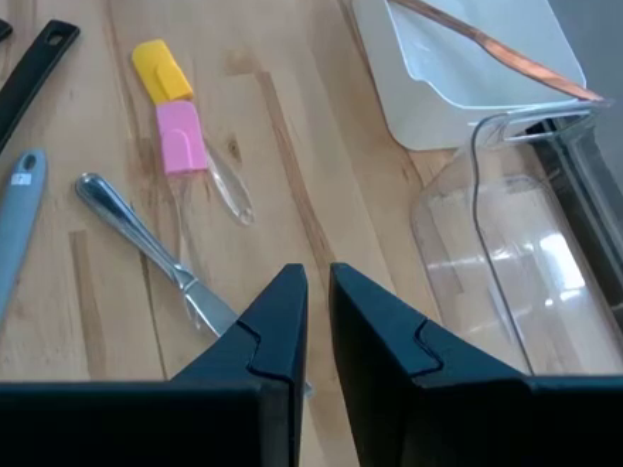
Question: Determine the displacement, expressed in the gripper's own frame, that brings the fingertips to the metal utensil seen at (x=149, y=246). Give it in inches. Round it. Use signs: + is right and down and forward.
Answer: [-4, 3, 7]

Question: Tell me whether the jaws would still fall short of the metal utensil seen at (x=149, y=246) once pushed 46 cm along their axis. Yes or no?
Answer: No

